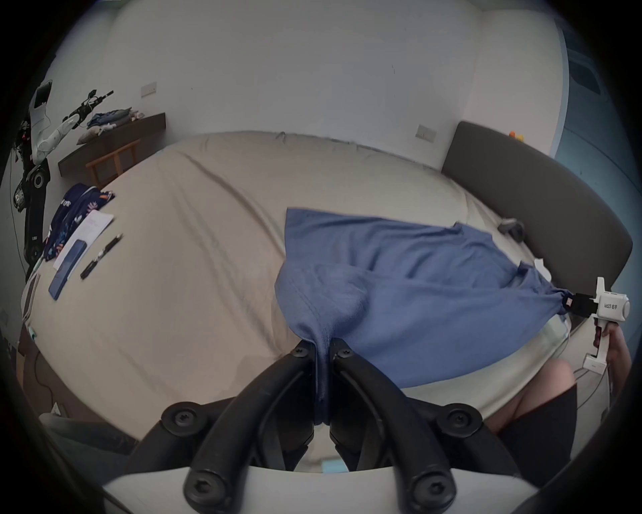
| the point at (284, 374) observed depth | 7 centimeters |
| the point at (334, 199) observed depth | 47 centimeters |
| the point at (173, 191) observed depth | 40 centimeters |
